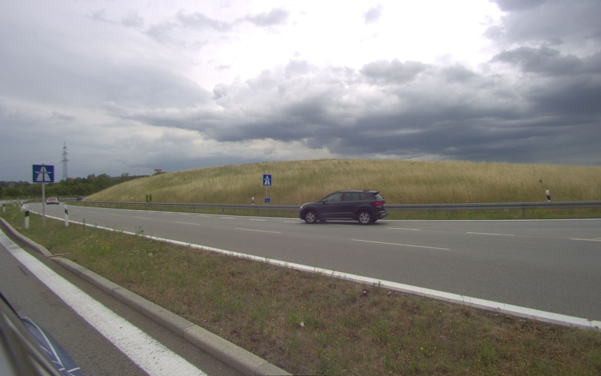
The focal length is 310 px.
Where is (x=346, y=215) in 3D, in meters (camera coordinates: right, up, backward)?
(2.31, -1.25, -14.31)

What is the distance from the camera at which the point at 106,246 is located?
811 centimetres

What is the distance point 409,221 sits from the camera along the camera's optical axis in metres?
15.4

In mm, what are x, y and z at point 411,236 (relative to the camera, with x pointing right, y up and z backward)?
(3719, -1532, -10008)

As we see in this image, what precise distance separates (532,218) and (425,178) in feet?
43.4

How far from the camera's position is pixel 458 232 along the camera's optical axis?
10642mm

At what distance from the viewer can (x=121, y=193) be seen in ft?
168

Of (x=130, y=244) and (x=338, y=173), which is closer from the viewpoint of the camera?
(x=130, y=244)

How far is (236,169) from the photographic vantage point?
5419 cm

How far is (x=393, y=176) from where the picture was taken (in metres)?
30.5

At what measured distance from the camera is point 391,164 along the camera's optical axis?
40909mm

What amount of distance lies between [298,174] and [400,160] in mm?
15069

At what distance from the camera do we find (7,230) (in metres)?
13.5

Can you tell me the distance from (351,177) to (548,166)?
17.4 m

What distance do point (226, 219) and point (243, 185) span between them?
16.8 metres

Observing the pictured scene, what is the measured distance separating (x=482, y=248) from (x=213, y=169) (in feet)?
183

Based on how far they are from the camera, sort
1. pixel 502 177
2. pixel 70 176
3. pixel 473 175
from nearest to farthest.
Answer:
1. pixel 70 176
2. pixel 502 177
3. pixel 473 175

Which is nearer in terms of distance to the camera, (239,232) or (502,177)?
(239,232)

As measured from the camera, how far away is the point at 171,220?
64.4 ft

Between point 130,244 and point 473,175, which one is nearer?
point 130,244

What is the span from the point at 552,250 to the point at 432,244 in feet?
8.38

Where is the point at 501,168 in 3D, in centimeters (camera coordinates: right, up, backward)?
(1948, 171, -2962)

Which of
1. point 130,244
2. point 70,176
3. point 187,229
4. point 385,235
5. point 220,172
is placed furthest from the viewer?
point 220,172
